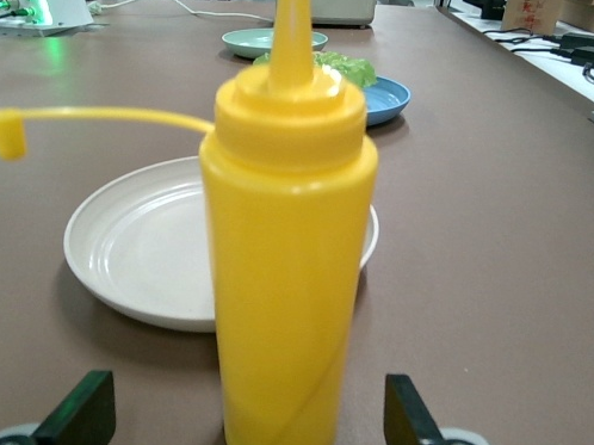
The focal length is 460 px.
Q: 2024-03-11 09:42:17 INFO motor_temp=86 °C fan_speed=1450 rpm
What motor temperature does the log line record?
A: The log line records a motor temperature of 86 °C.
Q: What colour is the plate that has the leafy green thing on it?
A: Blue
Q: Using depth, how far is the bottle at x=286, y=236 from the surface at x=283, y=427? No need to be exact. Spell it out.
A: Eighty-one millimetres.
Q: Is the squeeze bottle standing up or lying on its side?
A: Standing upright
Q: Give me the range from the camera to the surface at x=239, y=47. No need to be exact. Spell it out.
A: Eight hundred five millimetres.
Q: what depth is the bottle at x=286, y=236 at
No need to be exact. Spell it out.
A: One hundred ten millimetres.
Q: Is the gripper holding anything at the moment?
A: No, nothing between its fingers
